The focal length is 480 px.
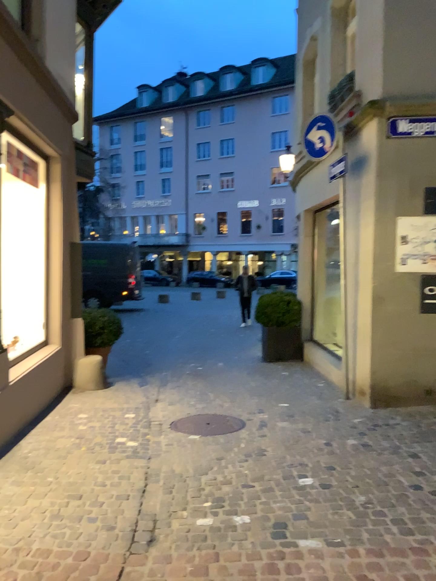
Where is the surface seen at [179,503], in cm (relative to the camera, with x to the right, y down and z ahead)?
(-23, 134, 293)

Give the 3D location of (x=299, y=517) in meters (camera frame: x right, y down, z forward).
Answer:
(0.47, 1.31, 2.70)

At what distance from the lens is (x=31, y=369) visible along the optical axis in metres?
4.53

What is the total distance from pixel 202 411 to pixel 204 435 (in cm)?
75

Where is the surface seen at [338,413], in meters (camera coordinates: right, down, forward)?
(1.20, 1.27, 4.73)

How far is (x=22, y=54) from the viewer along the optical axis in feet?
13.0

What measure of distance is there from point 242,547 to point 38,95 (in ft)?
13.9

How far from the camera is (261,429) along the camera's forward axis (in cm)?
435

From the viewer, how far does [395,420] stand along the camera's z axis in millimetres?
4480

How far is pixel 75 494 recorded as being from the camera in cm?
303

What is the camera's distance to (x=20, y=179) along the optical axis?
4.64 meters

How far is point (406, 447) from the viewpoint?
377 cm

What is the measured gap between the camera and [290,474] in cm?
329

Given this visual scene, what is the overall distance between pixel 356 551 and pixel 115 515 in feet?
4.40

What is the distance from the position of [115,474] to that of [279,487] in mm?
1157

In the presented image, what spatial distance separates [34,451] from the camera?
3.79 m
